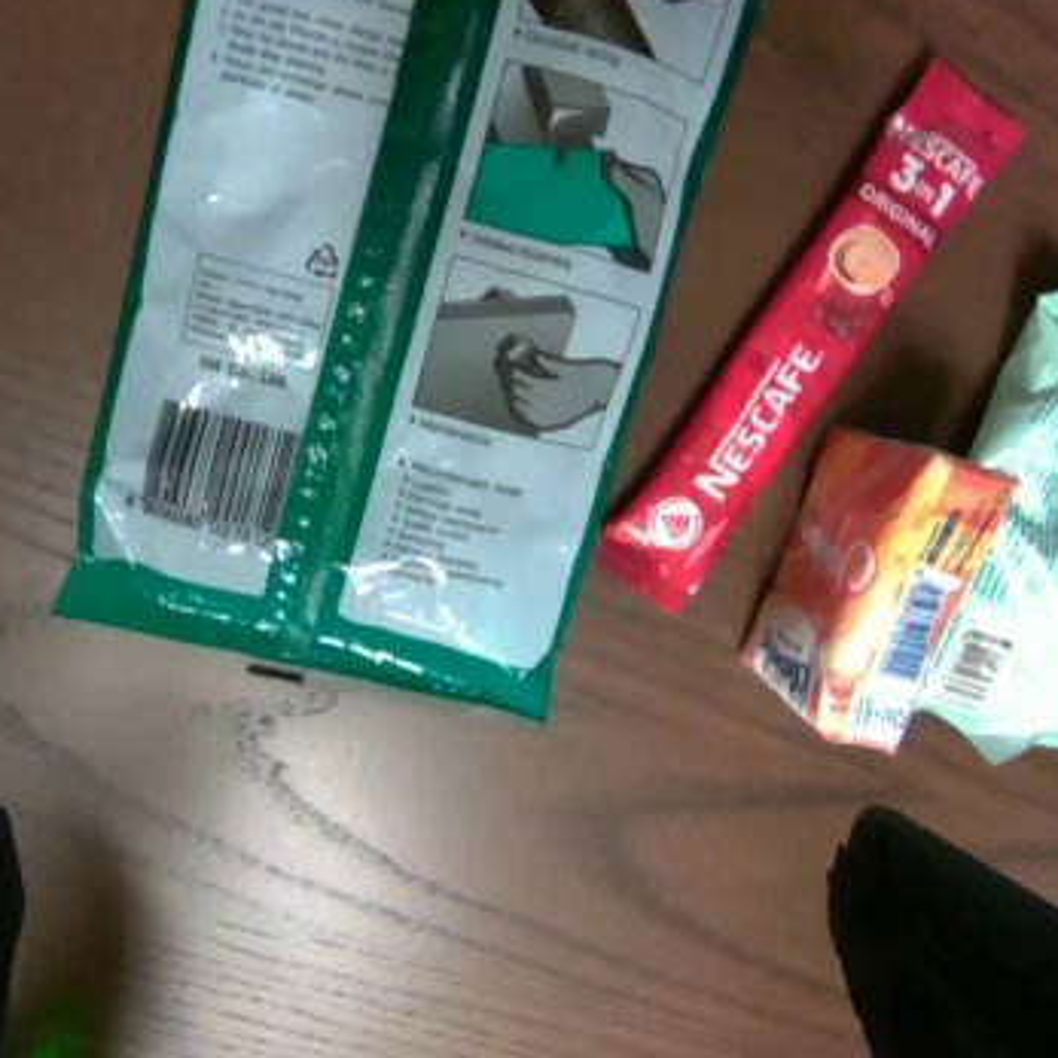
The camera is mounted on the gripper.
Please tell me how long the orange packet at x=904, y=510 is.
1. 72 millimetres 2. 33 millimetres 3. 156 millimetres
1
